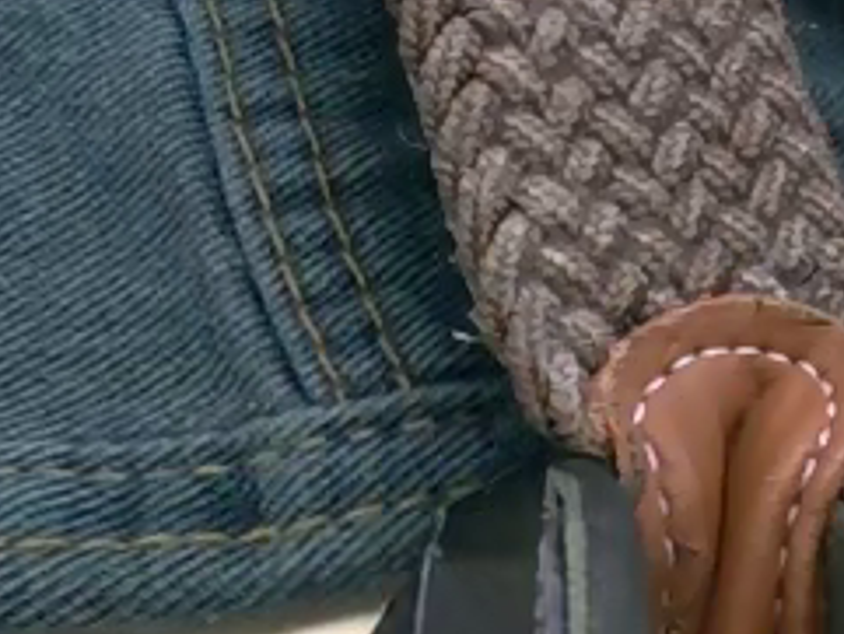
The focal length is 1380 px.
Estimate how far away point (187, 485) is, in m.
0.109
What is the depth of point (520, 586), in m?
0.072
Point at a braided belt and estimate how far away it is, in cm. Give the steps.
Location: (688, 302)
Edges: (468, 278), (834, 168)
Size in pixels = √((834 − 468)² + (278 − 168)²) = 382 px
Physical size ≈ 2.9 cm
Distance = focal length × physical size / size in pixels = 1380 × 2.9 / 382 = 10.5 cm
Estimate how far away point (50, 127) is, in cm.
12.0
